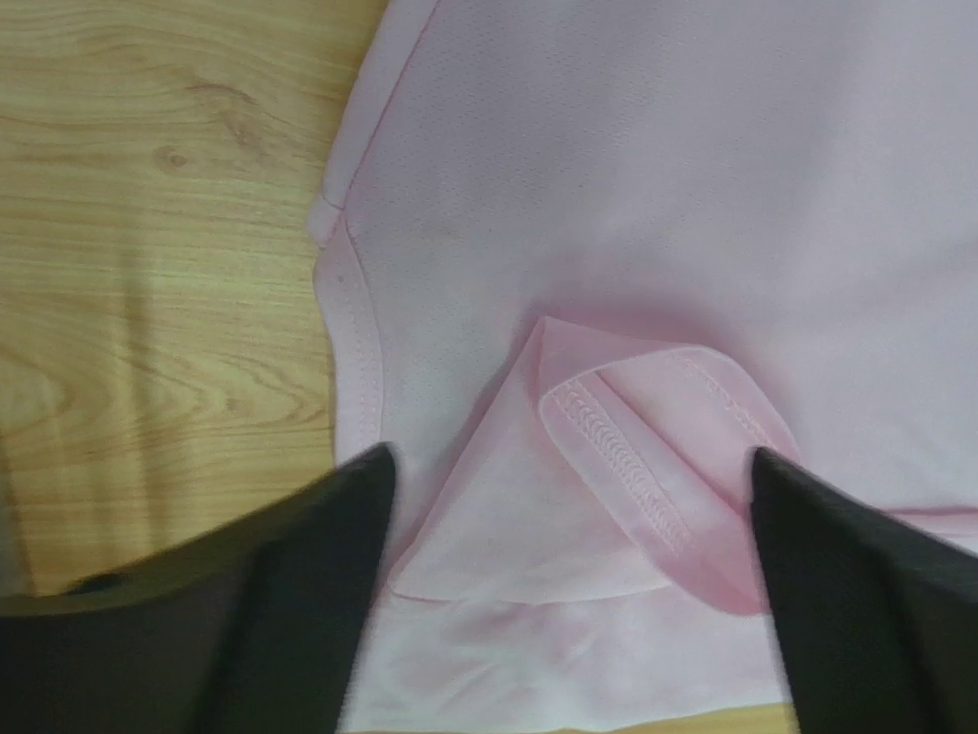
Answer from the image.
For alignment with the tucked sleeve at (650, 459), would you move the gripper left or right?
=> Right.
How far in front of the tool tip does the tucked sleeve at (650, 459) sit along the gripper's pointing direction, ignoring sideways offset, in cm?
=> 4.4cm.
